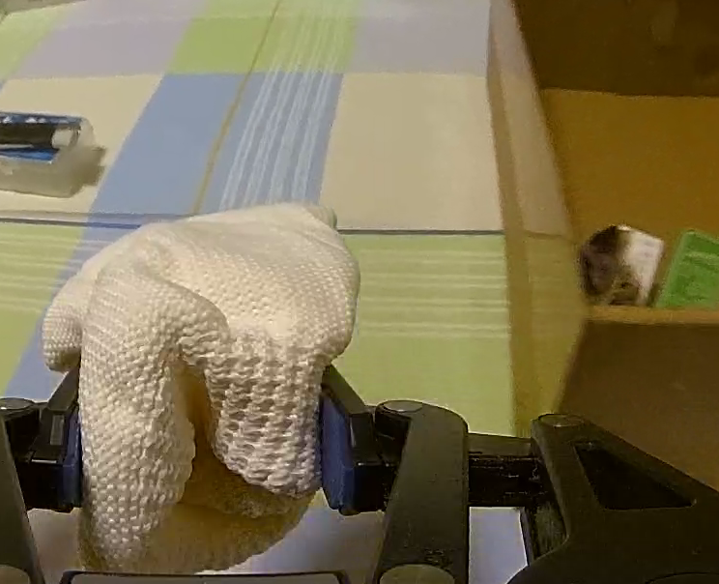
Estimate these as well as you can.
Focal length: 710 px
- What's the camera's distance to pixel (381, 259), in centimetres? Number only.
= 40.9
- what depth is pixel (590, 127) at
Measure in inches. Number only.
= 19.0
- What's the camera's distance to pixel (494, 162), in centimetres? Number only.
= 46.5
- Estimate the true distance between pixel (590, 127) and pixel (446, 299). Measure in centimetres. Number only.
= 18.9
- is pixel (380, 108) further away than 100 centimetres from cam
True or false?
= False
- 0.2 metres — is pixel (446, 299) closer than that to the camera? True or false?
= False
